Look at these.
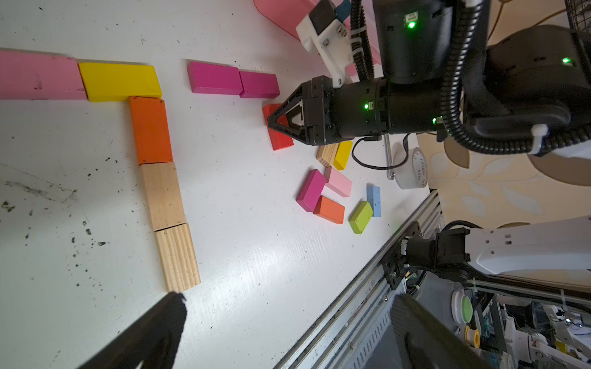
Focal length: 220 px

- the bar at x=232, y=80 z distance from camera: 26.4 cm
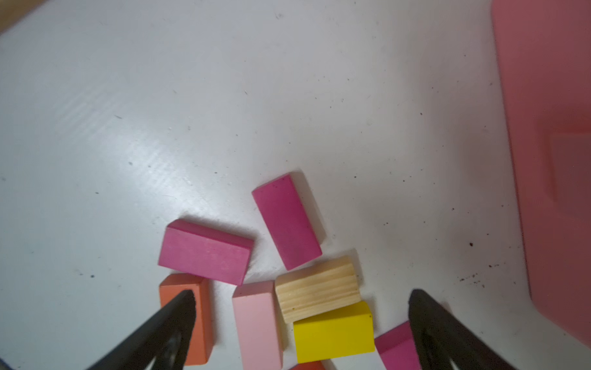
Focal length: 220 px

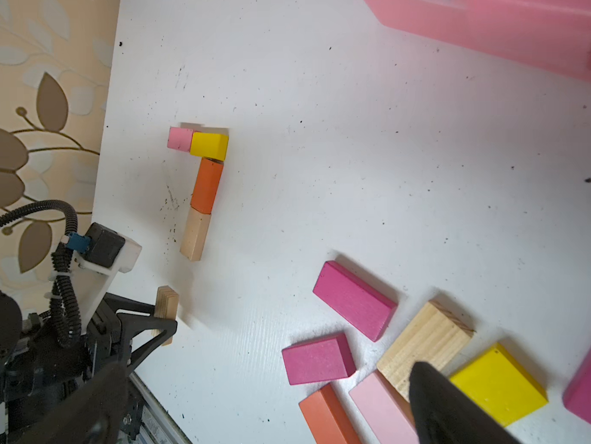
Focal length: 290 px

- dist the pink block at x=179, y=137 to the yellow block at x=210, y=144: 7.4 cm
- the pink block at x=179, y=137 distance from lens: 38.0 cm
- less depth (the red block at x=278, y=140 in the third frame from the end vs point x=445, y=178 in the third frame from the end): The red block at x=278, y=140 in the third frame from the end
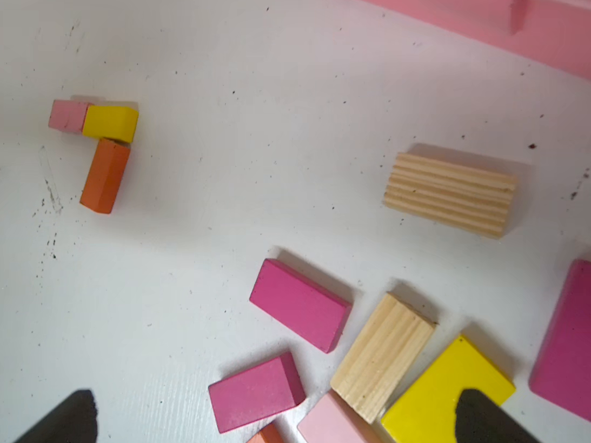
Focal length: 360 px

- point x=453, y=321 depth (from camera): 20.3 cm
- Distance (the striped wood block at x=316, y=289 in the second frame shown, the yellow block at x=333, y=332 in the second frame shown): 3.6 cm
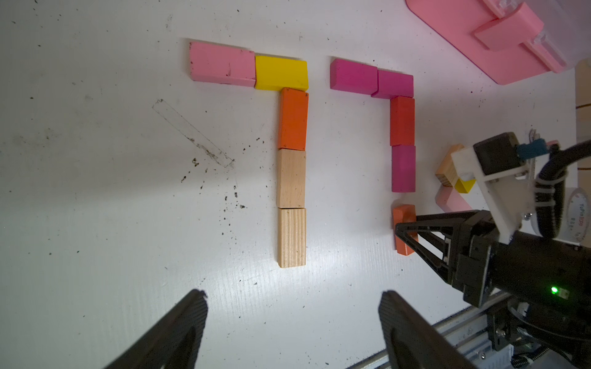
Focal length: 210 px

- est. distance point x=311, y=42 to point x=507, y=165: 23.0 cm
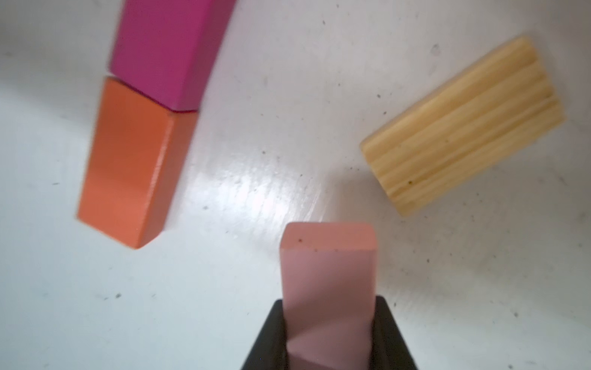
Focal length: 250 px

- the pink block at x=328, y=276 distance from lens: 7.5 cm
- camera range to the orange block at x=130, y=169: 10.9 cm
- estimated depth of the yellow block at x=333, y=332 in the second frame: 16.9 cm
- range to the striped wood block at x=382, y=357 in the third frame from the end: 20.1 cm
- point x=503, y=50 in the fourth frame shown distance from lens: 20.9 cm
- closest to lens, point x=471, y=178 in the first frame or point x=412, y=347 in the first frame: Point x=412, y=347 in the first frame
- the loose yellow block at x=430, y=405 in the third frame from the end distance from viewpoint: 19.0 cm
